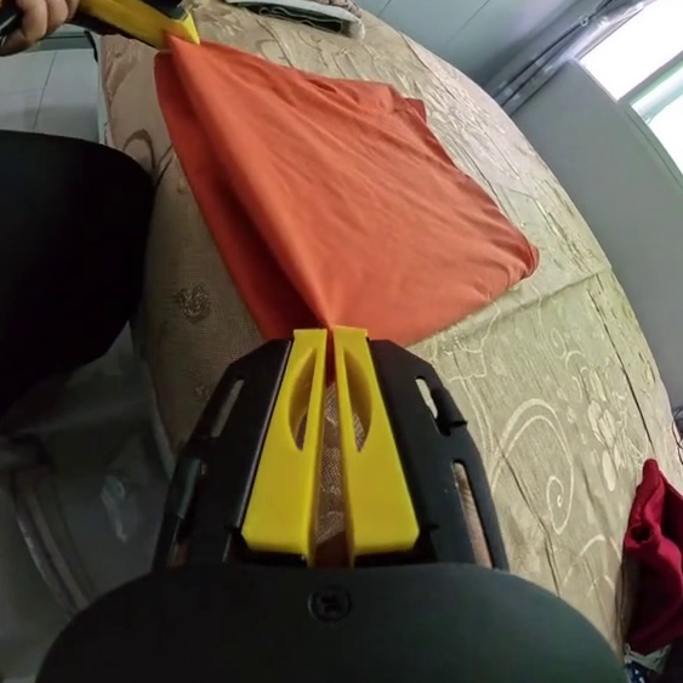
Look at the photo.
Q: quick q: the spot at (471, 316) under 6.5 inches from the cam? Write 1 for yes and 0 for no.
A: 0
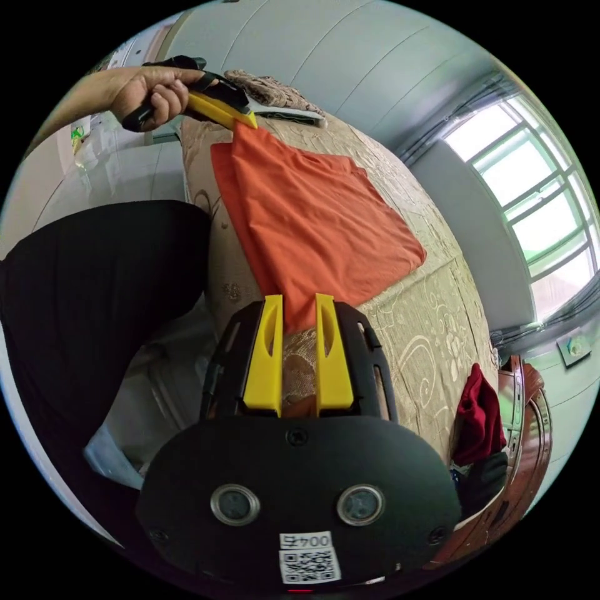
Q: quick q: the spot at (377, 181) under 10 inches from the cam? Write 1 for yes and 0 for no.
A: 0
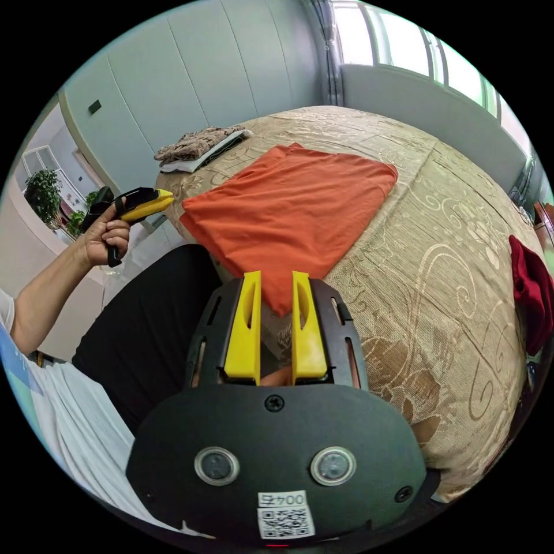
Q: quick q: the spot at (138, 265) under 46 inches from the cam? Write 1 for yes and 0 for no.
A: 0
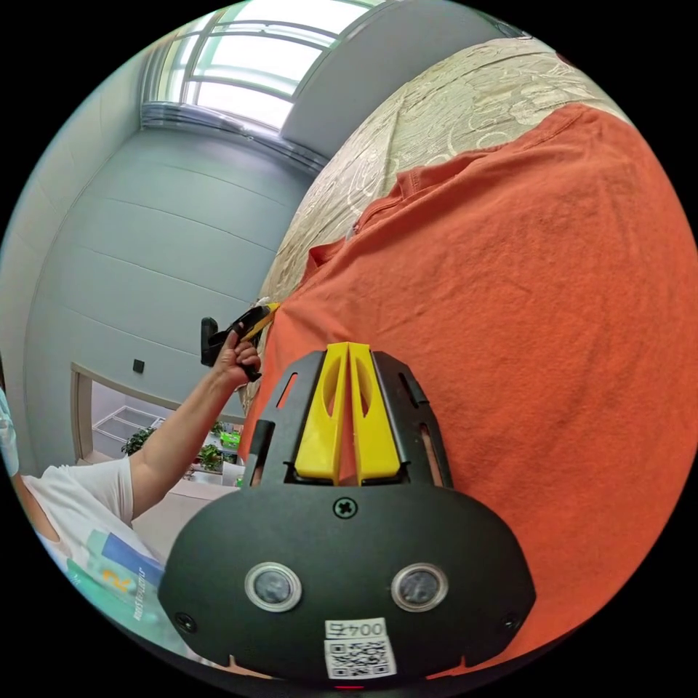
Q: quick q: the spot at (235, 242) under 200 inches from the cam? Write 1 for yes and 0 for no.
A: 1
